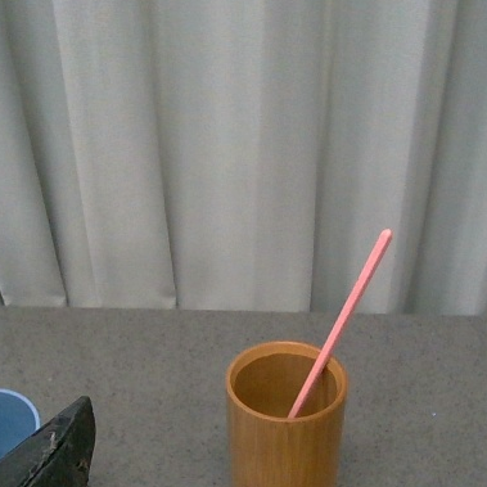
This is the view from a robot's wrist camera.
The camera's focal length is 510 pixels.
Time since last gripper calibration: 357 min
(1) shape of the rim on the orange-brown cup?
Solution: round, circular
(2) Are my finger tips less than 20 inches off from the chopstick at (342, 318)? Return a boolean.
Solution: true
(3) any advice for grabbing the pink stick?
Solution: Pinch it gently near its free upper end and draw it out along its tilt.
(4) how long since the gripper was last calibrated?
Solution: 357 min
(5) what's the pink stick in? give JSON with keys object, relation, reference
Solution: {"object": "pink stick", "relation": "in", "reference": "orange-brown cup"}
